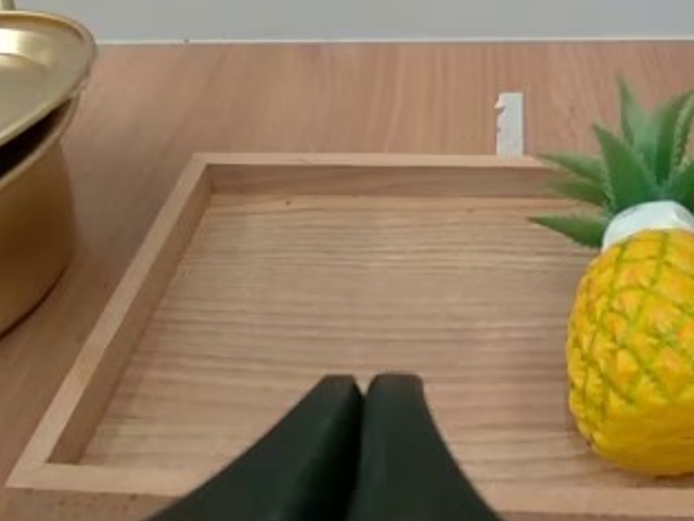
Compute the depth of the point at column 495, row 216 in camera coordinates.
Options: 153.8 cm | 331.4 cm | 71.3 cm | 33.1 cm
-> 33.1 cm
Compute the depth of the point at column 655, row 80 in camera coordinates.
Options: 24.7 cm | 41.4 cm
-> 41.4 cm
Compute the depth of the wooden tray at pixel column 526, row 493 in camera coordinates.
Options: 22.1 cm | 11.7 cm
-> 22.1 cm
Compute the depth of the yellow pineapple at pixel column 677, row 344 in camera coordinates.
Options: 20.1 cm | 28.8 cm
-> 20.1 cm
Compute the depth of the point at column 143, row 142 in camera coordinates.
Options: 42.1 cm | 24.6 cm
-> 42.1 cm
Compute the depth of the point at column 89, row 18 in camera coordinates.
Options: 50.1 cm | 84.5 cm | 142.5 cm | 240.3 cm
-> 50.1 cm
